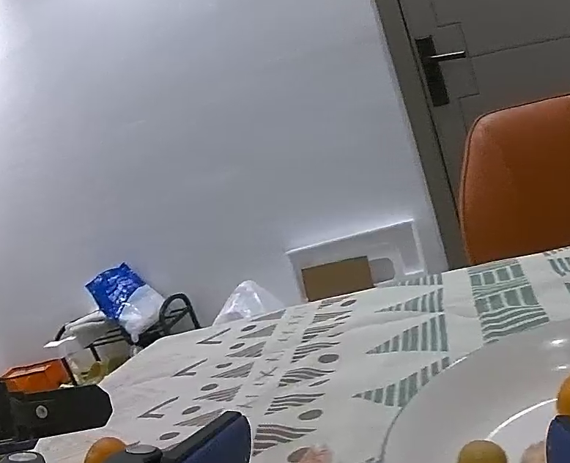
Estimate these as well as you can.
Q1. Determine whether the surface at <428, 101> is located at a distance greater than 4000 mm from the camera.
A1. no

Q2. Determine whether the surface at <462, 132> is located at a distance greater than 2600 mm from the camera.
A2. no

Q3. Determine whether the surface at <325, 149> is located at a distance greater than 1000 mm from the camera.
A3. yes

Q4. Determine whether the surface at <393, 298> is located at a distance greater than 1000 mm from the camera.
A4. no

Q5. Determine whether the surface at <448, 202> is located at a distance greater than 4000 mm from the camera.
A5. no

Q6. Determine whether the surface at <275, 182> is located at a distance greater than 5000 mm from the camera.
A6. no

